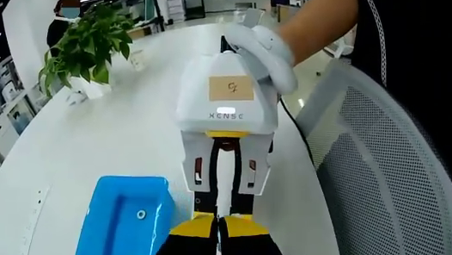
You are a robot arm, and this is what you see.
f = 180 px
1. Find which of the blue container and the tan sticker lies farther from the camera.
the blue container
